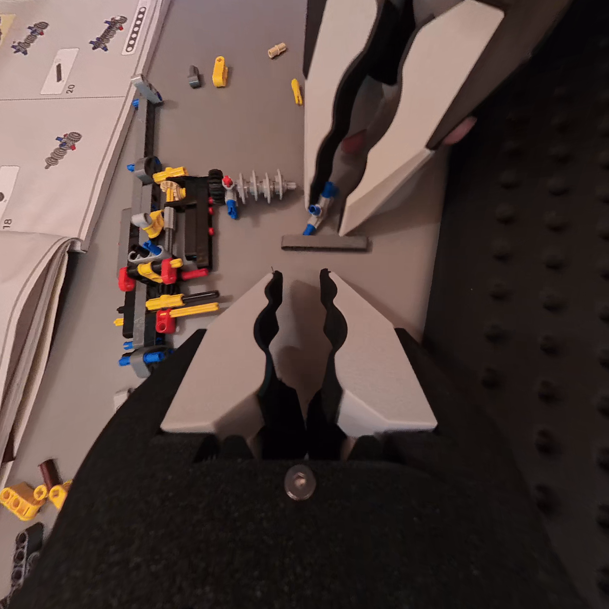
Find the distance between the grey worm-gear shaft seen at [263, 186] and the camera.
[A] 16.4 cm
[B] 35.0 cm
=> [A]
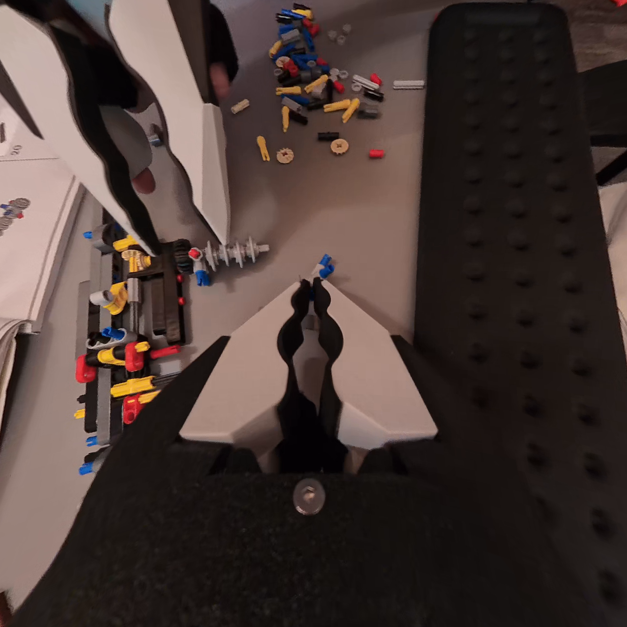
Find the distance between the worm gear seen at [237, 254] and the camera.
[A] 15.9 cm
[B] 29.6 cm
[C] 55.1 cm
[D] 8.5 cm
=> [A]
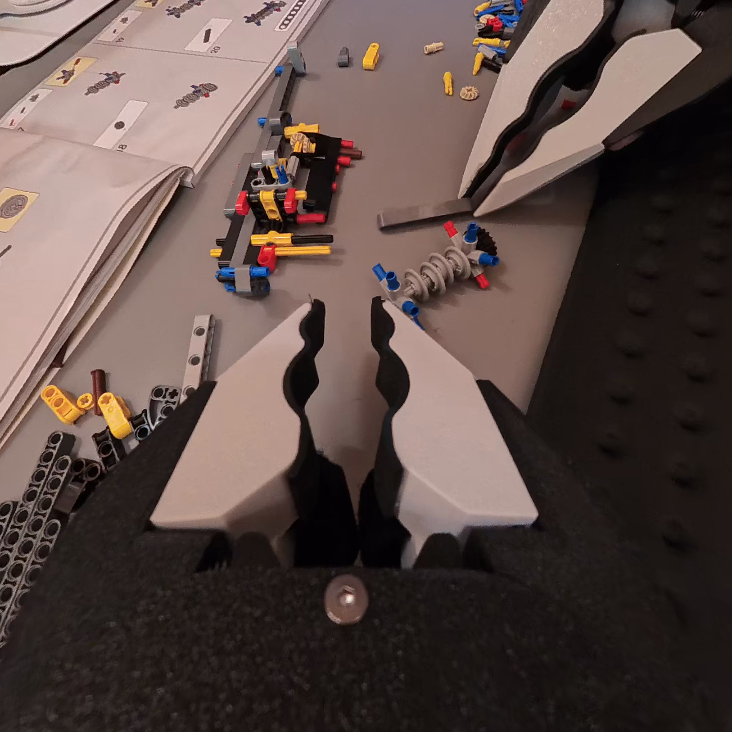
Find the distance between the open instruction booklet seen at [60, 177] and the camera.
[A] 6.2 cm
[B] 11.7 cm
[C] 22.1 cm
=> [C]
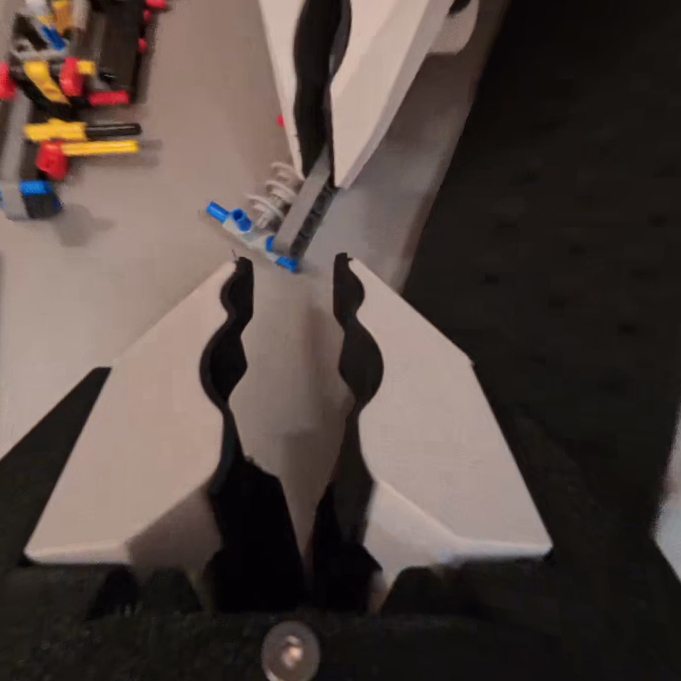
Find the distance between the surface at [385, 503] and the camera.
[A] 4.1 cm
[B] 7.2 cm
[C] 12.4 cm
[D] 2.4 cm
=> [B]
